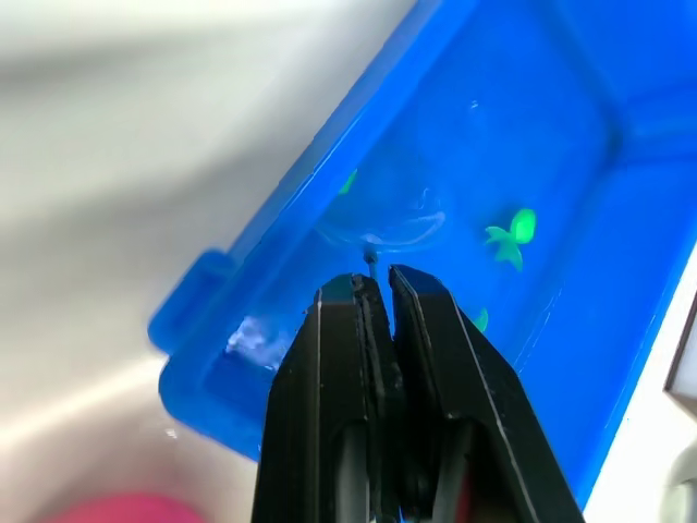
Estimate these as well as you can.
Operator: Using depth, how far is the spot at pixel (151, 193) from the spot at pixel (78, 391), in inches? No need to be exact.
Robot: It comes to 3in.
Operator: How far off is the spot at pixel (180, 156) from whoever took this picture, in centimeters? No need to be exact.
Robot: 18cm from the camera.
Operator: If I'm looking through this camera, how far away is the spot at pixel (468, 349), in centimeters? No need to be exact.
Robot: Estimated at 6cm.
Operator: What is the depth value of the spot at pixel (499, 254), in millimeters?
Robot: Estimated at 238mm.
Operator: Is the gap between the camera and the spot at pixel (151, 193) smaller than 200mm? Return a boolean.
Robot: True
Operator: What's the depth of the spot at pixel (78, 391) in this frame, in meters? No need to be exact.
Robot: About 0.16m from the camera.
